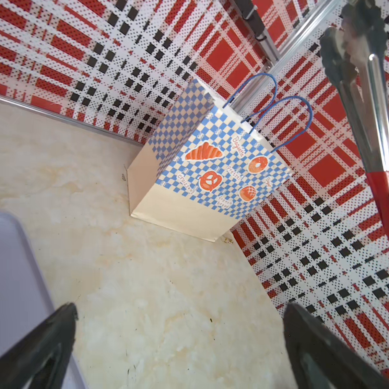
depth from camera for the paper bag at 201,181
Answer:
Approximately 0.46 m.
Could you tell me how far to the left or right the paper bag at 201,181 is from the fingers?
Answer:
Right 0.05 m.
